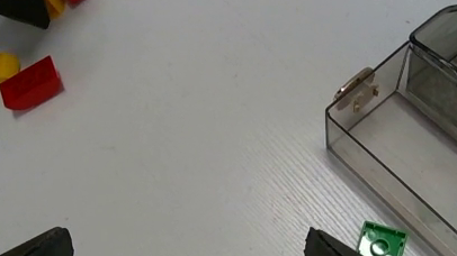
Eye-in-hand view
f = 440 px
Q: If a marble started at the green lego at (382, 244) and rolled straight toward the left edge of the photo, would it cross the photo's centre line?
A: yes
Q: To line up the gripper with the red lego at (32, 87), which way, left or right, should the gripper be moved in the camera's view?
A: left
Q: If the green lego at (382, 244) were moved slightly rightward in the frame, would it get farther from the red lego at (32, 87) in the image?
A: yes
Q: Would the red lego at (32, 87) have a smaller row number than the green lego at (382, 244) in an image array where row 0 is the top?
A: yes
